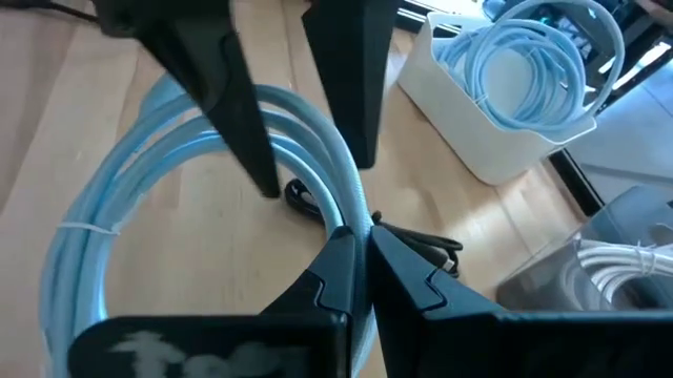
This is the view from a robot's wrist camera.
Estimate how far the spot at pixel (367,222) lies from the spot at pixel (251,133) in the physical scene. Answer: Just about 4.4 centimeters.
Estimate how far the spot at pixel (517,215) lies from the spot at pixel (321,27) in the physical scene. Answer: Just about 31.0 centimeters.
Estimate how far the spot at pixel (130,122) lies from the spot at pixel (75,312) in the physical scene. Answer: Just about 16.7 centimeters.
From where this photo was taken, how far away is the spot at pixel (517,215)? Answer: Roughly 35.5 centimeters from the viewpoint.
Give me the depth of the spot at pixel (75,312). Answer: Approximately 11.6 centimeters.
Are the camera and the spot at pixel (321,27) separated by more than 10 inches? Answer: no
